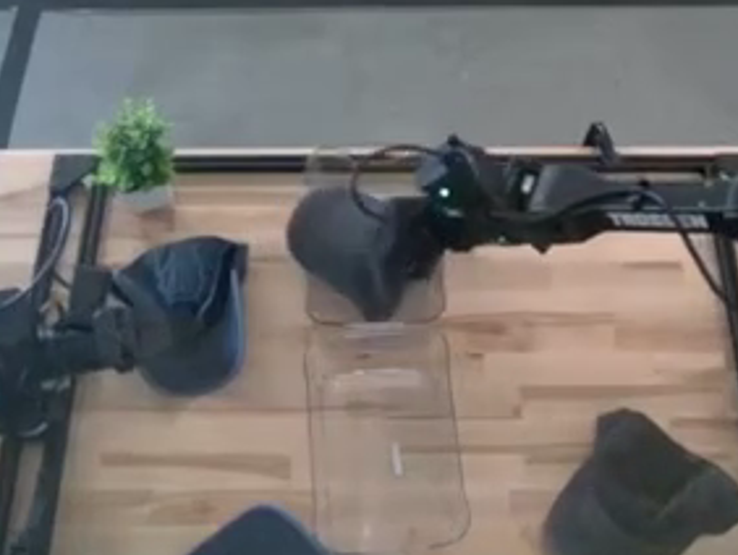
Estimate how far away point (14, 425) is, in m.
0.931
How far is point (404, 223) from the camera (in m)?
0.934
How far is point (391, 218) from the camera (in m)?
0.937
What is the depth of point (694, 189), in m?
0.741
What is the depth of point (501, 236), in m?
0.880
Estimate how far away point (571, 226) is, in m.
0.804
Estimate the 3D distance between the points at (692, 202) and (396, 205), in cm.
32.5
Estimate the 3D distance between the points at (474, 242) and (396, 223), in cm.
9.0
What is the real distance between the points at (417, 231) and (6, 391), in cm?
48.5
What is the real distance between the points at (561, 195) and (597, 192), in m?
0.035
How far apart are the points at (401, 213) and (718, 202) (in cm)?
34.3
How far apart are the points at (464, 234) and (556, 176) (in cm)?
14.4
